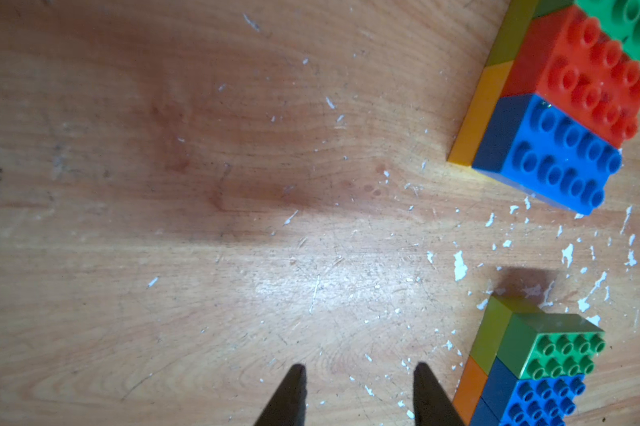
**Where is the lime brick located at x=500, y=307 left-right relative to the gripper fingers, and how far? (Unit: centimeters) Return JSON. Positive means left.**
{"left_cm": -9.6}

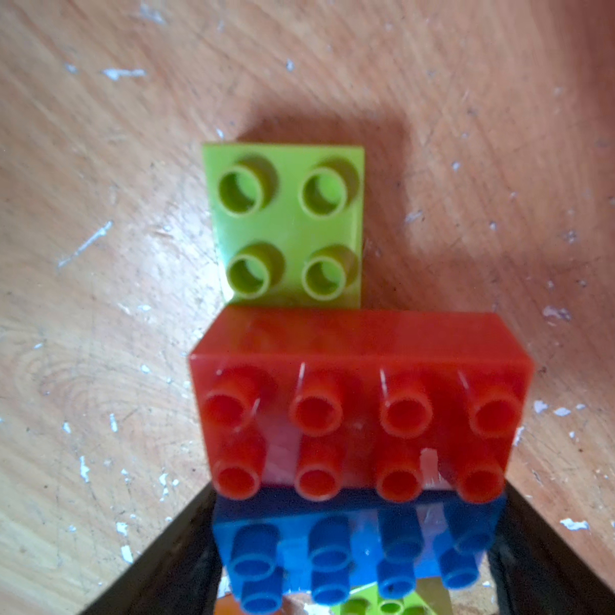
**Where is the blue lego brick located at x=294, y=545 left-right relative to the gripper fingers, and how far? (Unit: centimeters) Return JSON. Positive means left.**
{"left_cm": 1.5}

